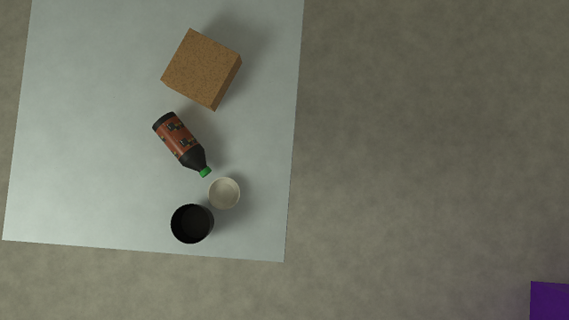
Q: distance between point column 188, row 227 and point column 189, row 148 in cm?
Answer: 20.3 cm.
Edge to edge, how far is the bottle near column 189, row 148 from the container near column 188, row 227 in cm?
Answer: 6.6 cm.
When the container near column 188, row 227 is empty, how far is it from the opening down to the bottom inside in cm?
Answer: 8.9 cm.
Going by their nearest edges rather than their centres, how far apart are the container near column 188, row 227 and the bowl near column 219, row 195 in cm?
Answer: 1.4 cm.
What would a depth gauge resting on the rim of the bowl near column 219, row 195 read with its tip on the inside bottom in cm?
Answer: 1.7 cm.
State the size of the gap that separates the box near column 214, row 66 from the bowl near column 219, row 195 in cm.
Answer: 17.1 cm.
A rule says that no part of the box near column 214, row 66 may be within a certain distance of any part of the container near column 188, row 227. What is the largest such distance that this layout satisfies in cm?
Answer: 23.9 cm.
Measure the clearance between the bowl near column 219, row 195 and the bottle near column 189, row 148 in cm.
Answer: 2.1 cm.
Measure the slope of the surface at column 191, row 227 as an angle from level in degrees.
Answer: 0°.
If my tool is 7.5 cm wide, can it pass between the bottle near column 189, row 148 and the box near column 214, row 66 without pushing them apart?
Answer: No.
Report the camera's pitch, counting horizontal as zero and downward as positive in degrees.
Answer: 85°.
